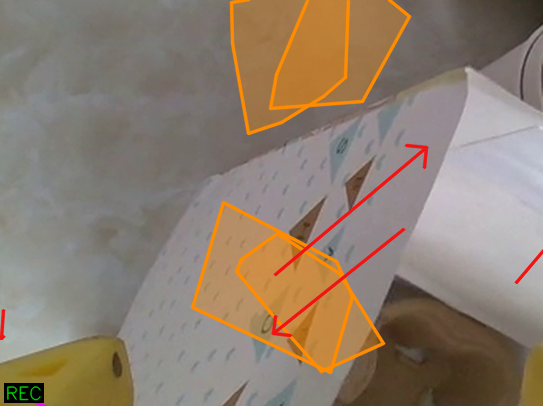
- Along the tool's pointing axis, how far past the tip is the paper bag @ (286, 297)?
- 0.04 m
